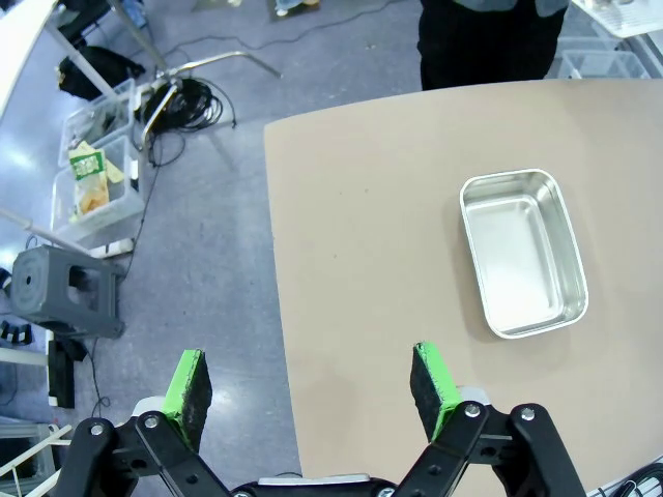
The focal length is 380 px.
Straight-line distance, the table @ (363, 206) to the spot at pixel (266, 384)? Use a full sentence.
The distance separating the table @ (363, 206) and the spot at pixel (266, 384) is roughly 1.06 meters.
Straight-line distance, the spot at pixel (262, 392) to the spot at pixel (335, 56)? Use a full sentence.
The distance separating the spot at pixel (262, 392) and the spot at pixel (335, 56) is roughly 1.56 meters.
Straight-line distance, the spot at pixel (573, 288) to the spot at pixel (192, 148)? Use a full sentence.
The distance separating the spot at pixel (573, 288) and the spot at pixel (192, 148) is roughly 1.72 meters.
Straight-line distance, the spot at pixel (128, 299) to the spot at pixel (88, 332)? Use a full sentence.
The distance separating the spot at pixel (128, 299) and the spot at pixel (88, 332) is roughly 0.25 meters.
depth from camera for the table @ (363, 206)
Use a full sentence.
Along the camera's viewing axis, the table @ (363, 206) is 0.47 meters out.
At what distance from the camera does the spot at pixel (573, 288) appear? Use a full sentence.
Looking through the camera, the spot at pixel (573, 288) is about 0.37 meters away.
